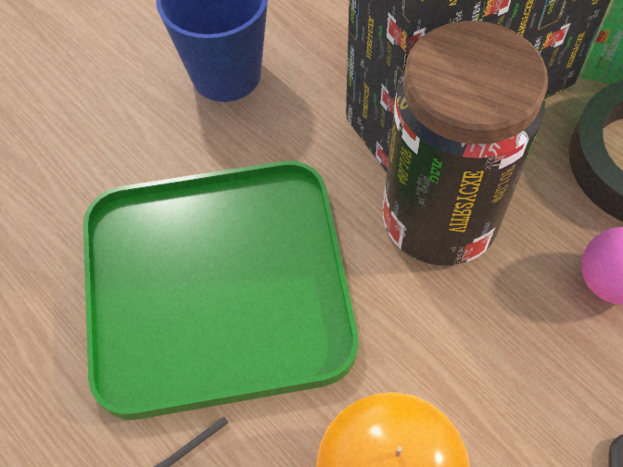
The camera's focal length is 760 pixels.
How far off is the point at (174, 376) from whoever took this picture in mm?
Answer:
442 millimeters
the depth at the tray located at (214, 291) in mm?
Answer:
468 millimeters
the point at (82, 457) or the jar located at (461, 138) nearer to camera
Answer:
the jar located at (461, 138)
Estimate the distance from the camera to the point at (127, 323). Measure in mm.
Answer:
459 millimeters
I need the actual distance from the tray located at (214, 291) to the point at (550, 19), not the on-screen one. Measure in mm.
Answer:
259 millimeters
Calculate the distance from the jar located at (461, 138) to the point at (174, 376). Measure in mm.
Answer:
213 millimeters
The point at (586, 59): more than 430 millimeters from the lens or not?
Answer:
yes
